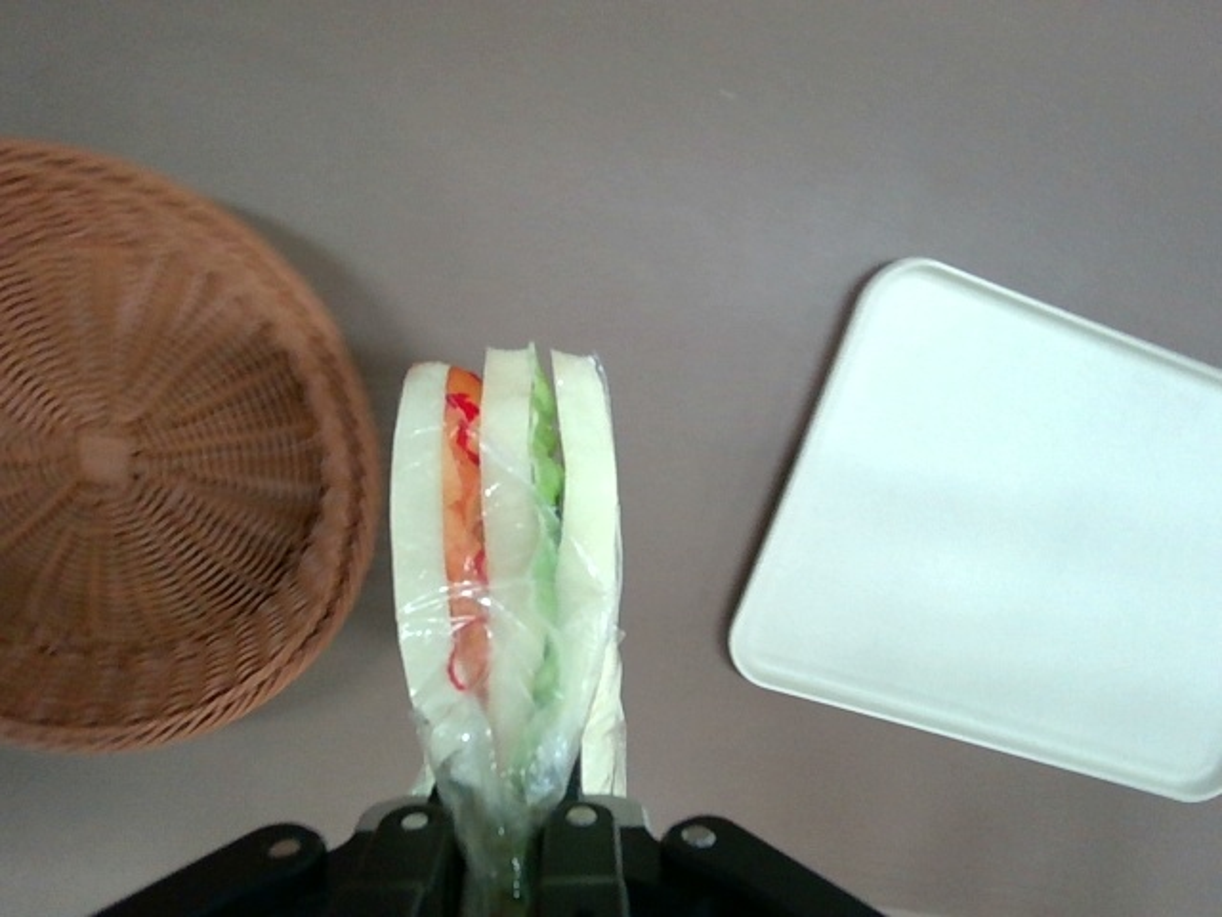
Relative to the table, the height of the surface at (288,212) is 0 cm.
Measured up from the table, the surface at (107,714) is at 5 cm.
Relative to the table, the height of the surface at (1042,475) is 0 cm.
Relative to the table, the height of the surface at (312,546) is 3 cm.
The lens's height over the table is 41 cm.
